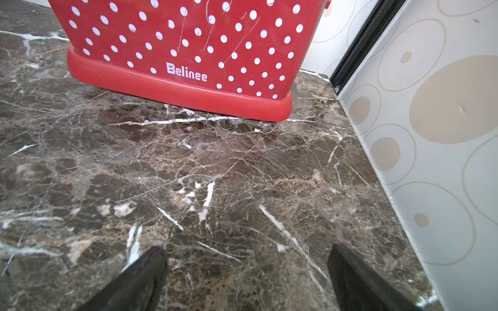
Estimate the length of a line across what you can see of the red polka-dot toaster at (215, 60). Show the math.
Actual size ≈ 25.9 cm
Opposite edges: (67, 60), (302, 60)
Size in pixels = 302 − 67 = 235 px
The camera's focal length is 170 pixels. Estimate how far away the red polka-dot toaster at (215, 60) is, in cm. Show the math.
Distance = focal length × actual size ÷ size in pixels = 170 × 25.9 ÷ 235 = 18.7 cm
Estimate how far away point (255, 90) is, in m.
0.210
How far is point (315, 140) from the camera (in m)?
0.262
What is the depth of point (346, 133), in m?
0.291
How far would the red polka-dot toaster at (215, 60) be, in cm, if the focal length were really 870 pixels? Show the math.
Distance = focal length × actual size ÷ size in pixels = 870 × 25.9 ÷ 235 = 95.9 cm
